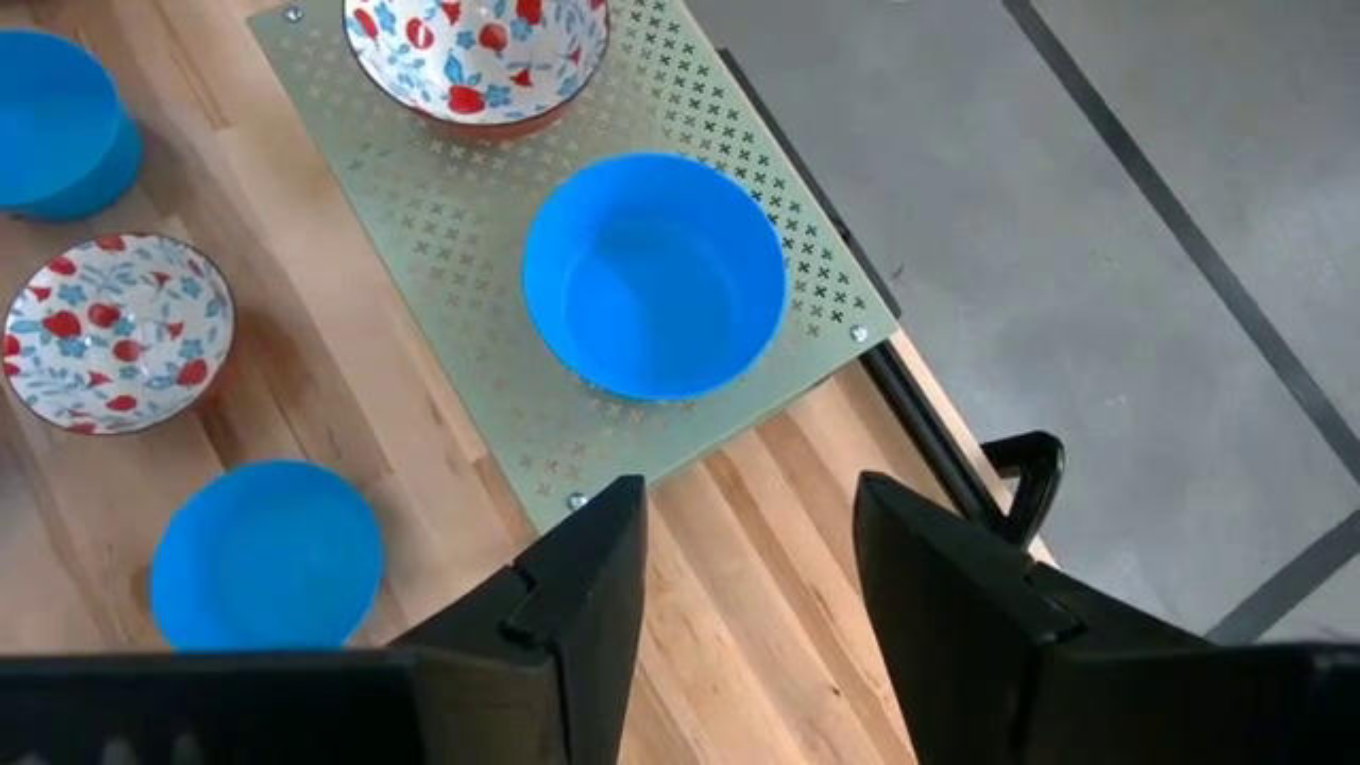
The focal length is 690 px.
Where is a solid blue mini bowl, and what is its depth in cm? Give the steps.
Pixel: (69, 128)
Edge pixels: (71, 43), (71, 217)
Span in the image = 217 − 43 = 174 px
Real span ≈ 11.0 cm
Depth = focal length × real span ÷ span in the image = 690 × 11.0 ÷ 174 = 43.6 cm
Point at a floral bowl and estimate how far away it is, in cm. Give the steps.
Pixel: (120, 321)
Edge pixels: (120, 234), (120, 432)
Span in the image = 432 − 234 = 198 px
Real span ≈ 11.8 cm
Depth = focal length × real span ÷ span in the image = 690 × 11.8 ÷ 198 = 41.1 cm
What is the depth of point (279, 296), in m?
0.462
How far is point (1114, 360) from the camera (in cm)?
155.0
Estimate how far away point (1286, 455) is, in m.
1.562
